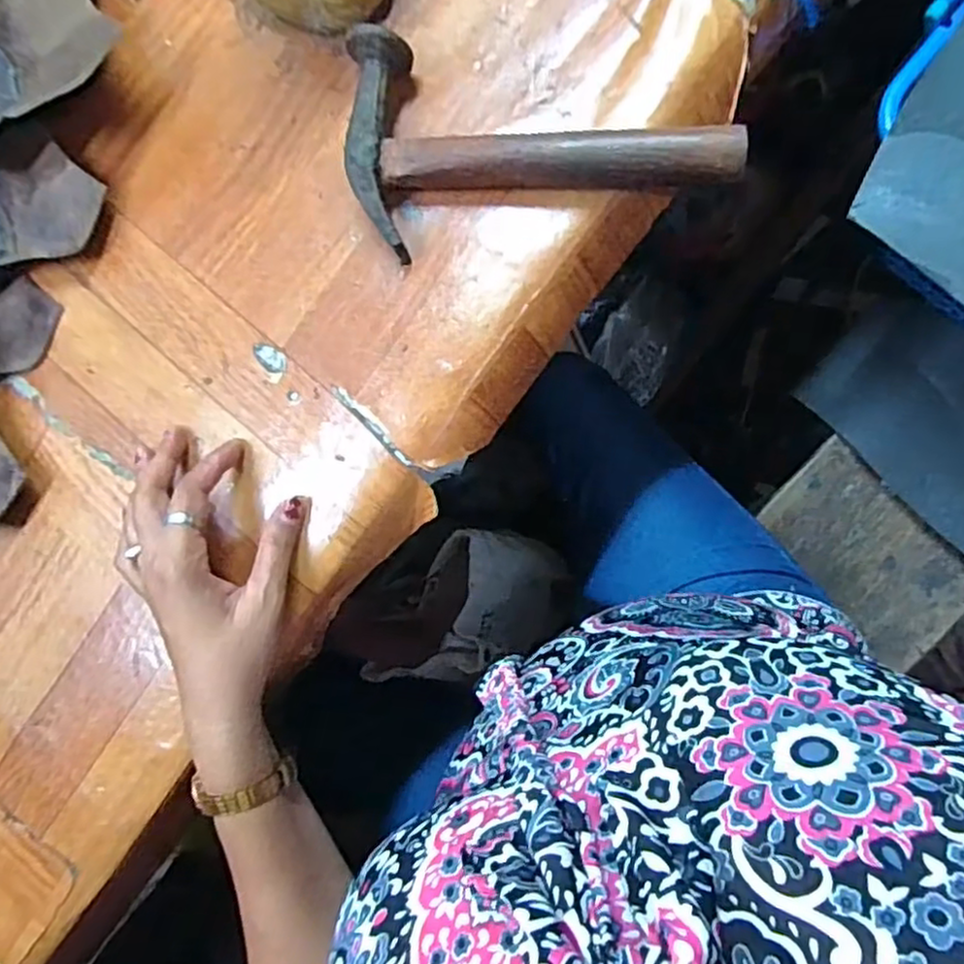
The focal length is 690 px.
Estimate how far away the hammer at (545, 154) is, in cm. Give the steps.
Edges: (346, 49), (747, 162)
True size across the view ≈ 22.6 cm
Apparent size = √((747 - 346)² + (162 - 49)²) = 417 px
Distance = focal length · true size / apparent size = 690 · 22.6 / 417 = 37.4 cm
